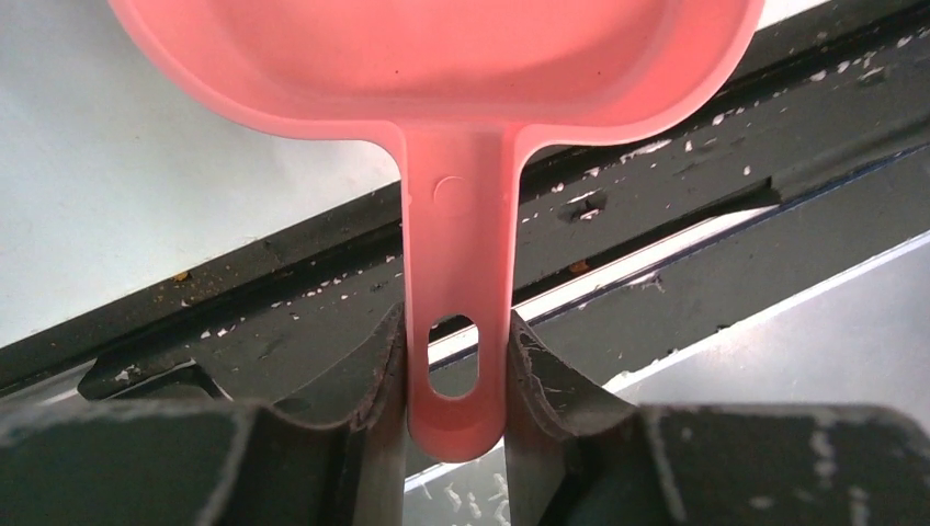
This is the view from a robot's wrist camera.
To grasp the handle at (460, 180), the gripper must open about 2.5cm.
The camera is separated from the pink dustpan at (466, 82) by 12.1cm.
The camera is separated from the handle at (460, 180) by 10.3cm.
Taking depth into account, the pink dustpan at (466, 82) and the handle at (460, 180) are 3.3cm apart.
